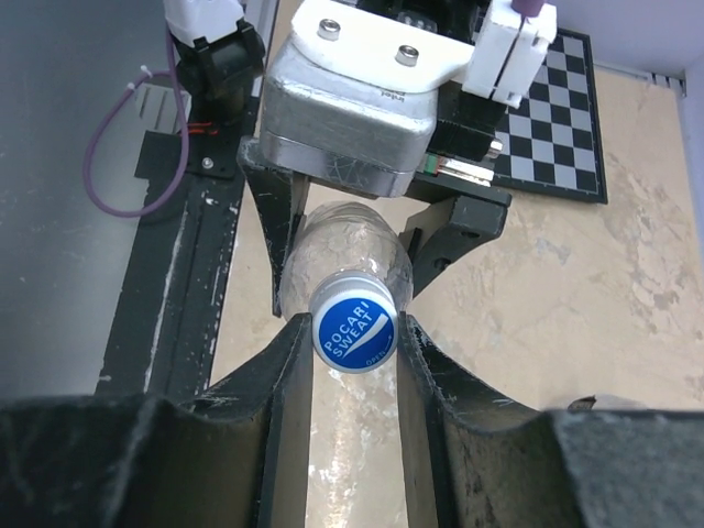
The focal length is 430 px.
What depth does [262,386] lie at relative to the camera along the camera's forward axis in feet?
0.28

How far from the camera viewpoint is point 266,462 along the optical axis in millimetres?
31

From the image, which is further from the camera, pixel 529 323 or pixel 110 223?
pixel 529 323

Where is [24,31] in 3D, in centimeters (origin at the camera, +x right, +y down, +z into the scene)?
(-42.2, -30.0, 53.8)

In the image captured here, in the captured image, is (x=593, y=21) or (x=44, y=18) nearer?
(x=44, y=18)

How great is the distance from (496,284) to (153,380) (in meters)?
0.44

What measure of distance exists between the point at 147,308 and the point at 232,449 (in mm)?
505

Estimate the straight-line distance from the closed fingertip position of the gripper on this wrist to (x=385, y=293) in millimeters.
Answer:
14

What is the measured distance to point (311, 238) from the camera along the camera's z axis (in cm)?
20.1

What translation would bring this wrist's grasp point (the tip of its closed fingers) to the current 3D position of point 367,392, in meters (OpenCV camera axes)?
(0.010, 0.124, 0.358)

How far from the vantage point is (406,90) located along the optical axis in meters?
0.10

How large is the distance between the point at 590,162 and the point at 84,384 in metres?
0.73

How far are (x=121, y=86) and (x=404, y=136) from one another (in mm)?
581

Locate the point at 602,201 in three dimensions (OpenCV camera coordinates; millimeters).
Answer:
(358, -102, 636)

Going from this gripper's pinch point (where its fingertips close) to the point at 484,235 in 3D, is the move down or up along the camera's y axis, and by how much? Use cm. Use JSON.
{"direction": "up", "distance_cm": 3.2}

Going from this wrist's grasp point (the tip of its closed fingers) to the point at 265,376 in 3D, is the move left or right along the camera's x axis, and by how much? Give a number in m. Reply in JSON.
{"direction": "left", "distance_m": 0.019}

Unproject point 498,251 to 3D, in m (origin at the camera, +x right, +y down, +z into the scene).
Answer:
(0.191, -0.027, 0.600)

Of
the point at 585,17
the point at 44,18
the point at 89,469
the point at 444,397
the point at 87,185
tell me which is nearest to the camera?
the point at 89,469

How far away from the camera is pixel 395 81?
10.4 centimetres

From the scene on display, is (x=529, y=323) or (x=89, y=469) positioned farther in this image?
(x=529, y=323)

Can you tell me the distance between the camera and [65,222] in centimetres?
48.7

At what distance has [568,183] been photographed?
0.63 m

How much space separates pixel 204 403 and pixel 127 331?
1.500 ft

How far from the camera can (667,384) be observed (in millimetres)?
599

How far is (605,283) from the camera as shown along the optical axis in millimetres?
623

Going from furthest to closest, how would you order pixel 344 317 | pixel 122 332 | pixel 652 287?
pixel 652 287, pixel 122 332, pixel 344 317

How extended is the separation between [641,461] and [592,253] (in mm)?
681
